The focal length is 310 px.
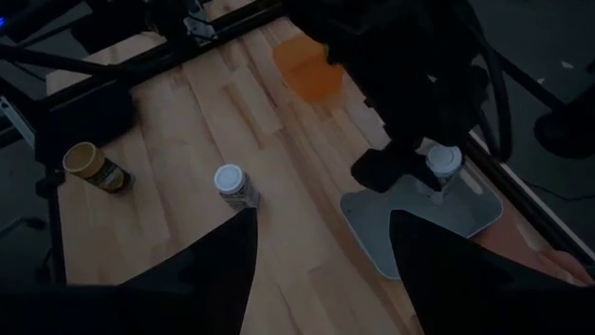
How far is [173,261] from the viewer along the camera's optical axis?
0.225 feet

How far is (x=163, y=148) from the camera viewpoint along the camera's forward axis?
0.642m

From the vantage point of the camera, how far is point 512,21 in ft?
5.640

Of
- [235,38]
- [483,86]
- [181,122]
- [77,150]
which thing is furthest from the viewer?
[235,38]

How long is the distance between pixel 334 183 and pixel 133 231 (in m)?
0.375

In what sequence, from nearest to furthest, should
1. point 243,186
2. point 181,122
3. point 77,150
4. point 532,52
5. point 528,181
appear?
point 243,186 → point 77,150 → point 181,122 → point 528,181 → point 532,52

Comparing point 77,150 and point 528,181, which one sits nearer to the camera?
point 77,150

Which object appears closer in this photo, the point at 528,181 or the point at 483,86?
the point at 483,86

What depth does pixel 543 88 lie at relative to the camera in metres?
1.495

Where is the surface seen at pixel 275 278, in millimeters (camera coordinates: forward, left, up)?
(491, 35, -176)

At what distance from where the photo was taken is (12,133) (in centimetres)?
69.8

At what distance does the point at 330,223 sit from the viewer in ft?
1.704

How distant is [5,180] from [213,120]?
186.6 cm

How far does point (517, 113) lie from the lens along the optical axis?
146.6 cm

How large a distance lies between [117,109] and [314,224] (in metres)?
0.498

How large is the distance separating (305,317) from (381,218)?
194 millimetres

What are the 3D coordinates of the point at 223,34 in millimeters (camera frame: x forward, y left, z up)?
(759, 182, 326)

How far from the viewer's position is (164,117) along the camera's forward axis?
681 mm

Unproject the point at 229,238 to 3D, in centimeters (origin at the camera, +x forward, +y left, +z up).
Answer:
(8.0, 1.8, -1.8)

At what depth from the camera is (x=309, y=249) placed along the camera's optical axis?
504 millimetres

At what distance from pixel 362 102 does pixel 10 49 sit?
0.672 meters

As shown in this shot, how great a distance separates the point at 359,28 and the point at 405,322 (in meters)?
0.393

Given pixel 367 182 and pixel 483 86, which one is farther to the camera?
pixel 367 182
